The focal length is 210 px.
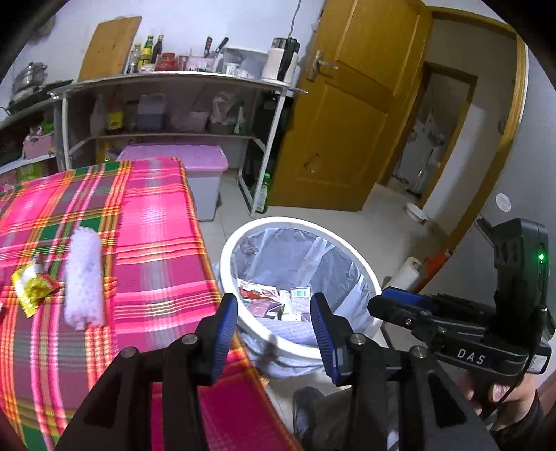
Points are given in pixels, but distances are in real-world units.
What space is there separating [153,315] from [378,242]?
1475 mm

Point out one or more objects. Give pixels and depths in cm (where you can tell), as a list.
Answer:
- plaid tablecloth (156, 222): 24.3 cm
- yellow wrapper (33, 286)
- bin (228, 257): 26.3 cm

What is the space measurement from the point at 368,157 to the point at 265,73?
92.2cm

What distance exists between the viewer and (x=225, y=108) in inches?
36.95

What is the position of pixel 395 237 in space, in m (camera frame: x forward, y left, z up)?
(1.510, -0.949, 0.039)

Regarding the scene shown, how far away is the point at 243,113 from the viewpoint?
1.02 meters

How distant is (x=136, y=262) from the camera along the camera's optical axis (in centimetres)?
18.9

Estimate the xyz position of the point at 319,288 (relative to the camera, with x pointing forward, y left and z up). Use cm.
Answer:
(42.1, -8.9, -9.2)

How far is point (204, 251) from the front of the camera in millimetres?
233

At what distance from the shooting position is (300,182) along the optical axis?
1.27m

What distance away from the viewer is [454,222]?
1.82 metres

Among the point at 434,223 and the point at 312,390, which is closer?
the point at 312,390

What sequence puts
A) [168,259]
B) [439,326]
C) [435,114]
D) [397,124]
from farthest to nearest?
[435,114] > [397,124] > [168,259] > [439,326]

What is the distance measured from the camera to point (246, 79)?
26.32 inches

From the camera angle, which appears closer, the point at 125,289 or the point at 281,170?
the point at 125,289

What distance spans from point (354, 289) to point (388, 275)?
95.0 centimetres

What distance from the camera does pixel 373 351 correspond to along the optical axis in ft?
0.22

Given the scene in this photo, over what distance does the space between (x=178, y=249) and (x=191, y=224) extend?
0.05 metres
